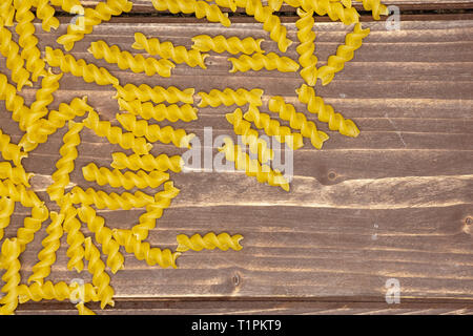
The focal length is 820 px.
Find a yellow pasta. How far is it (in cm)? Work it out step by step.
Pixel: (124, 177)
Endpoints: (82, 173), (167, 180)
Size in the image = √((167 − 82)² + (180 − 173)²) = 85 px
Actual size ≈ 4.2 cm
Distance from the camera = focal length × actual size ÷ size in the image = 820 × 4.2 ÷ 85 = 40.5 cm
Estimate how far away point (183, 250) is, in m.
0.408
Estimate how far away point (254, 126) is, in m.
0.413
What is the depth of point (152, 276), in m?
0.409
